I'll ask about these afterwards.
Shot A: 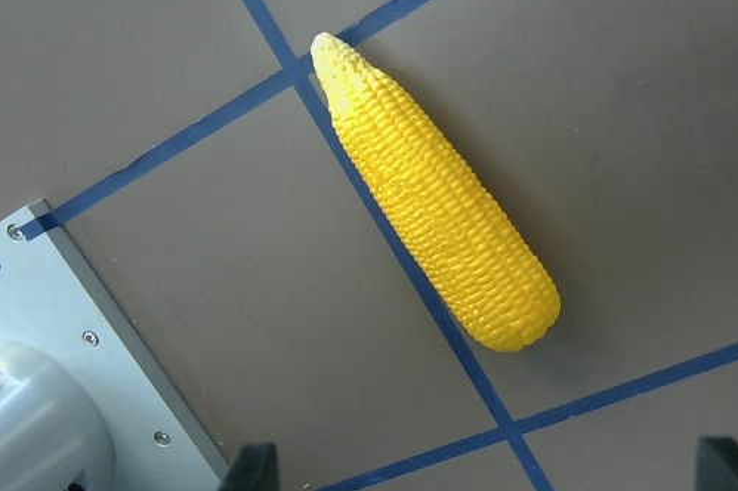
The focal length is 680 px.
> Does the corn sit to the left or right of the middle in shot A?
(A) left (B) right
B
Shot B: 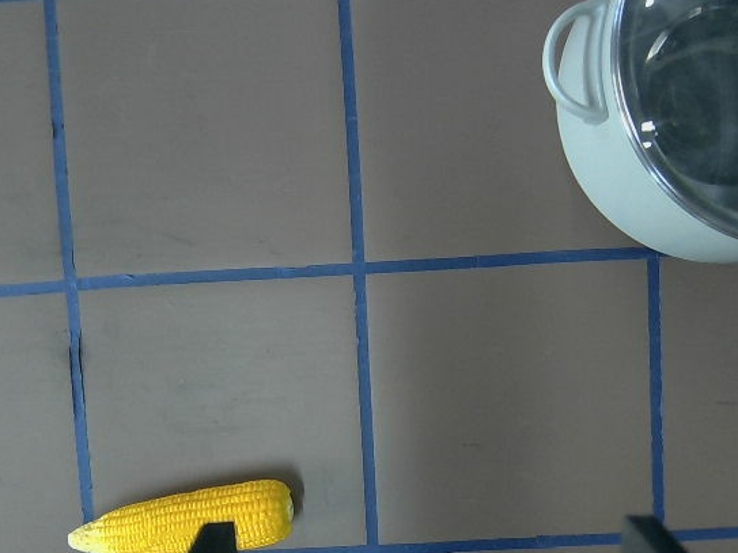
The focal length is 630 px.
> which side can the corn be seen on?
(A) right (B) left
B
